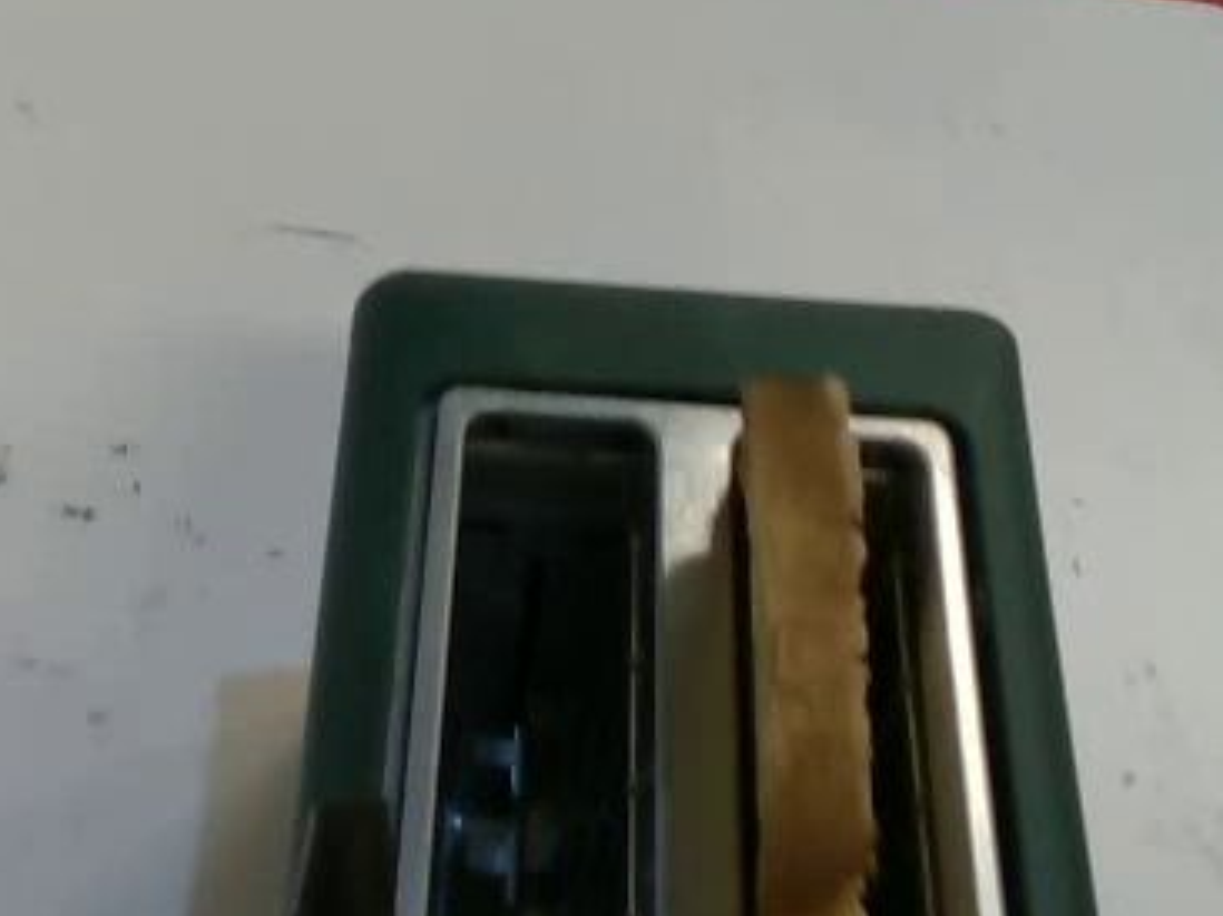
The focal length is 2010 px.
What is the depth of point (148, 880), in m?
0.477
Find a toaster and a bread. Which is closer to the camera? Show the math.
Toaster: pixel (676, 335), depth ≈ 37.5 cm
Bread: pixel (806, 700), depth ≈ 27.2 cm
Comparison: 27.2 < 37.5
Closer: bread
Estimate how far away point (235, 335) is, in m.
0.586
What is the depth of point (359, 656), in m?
0.330
